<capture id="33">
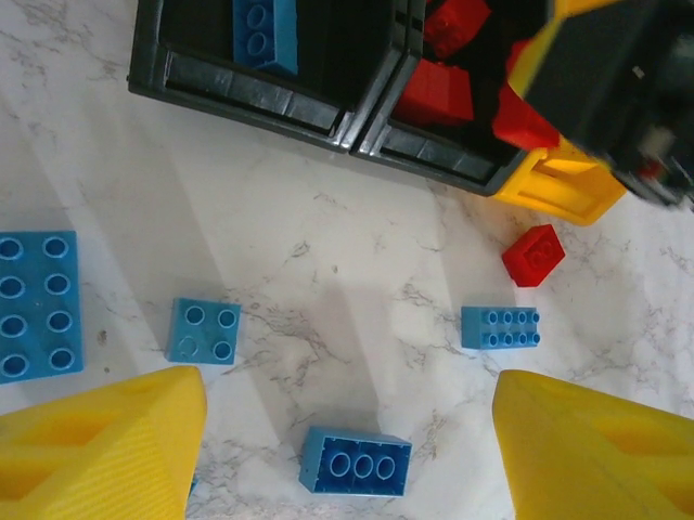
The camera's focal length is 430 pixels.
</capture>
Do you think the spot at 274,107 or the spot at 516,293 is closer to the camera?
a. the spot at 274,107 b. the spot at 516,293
a.

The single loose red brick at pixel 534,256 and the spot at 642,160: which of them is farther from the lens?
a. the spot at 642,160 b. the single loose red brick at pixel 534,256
b.

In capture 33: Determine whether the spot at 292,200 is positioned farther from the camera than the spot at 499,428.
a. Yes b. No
a.

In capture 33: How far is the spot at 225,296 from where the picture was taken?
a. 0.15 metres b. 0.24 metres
b.

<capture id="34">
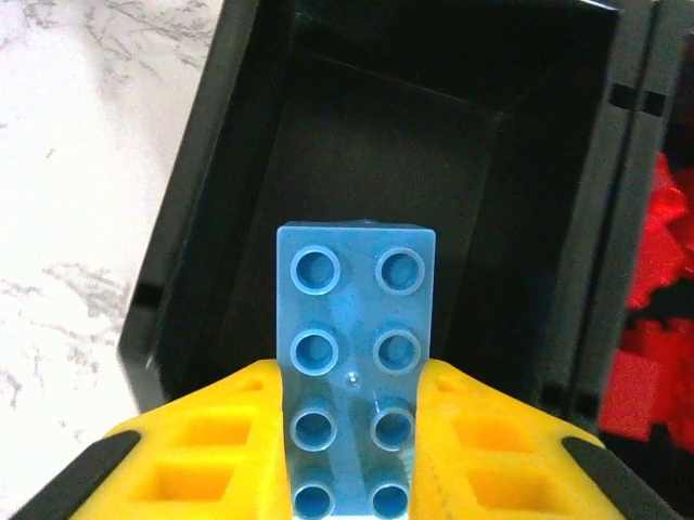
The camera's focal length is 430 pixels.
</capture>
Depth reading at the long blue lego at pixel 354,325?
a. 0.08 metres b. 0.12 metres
a.

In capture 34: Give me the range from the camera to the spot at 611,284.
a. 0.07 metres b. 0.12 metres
b.

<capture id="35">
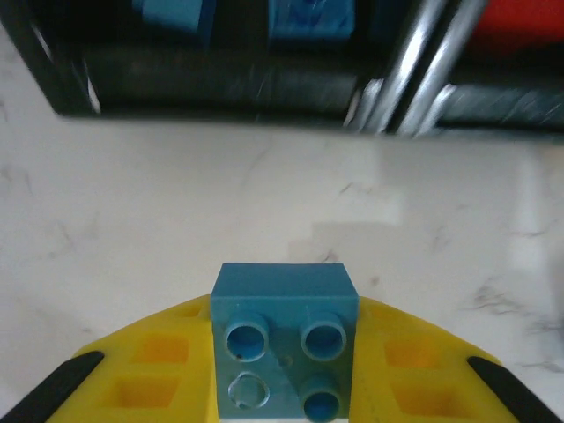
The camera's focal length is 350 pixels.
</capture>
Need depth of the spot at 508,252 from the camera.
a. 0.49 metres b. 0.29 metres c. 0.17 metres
c.

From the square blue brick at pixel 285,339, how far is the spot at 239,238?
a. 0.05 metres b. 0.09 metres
b.

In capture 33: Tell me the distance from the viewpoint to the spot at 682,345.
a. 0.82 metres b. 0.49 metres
b.

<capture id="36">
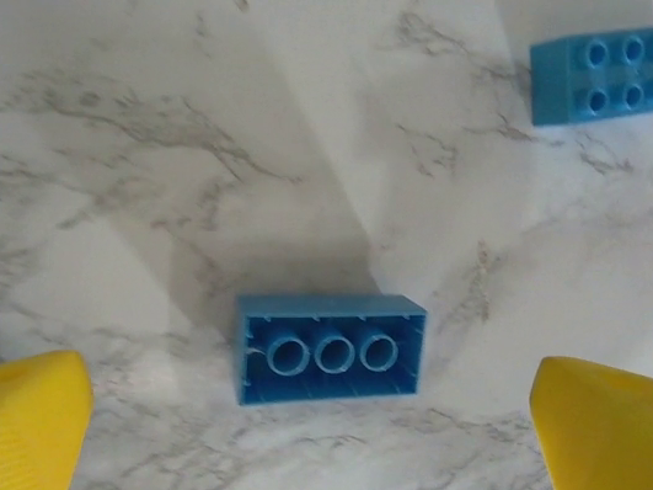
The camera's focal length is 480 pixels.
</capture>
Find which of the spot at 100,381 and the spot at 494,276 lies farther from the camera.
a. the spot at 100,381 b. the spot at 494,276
b.

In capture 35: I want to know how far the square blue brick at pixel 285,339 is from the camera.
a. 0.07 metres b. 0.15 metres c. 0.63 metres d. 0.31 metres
a.

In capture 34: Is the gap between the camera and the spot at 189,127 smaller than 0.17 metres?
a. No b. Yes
b.

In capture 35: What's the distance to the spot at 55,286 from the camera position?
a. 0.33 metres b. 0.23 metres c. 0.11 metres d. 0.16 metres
d.

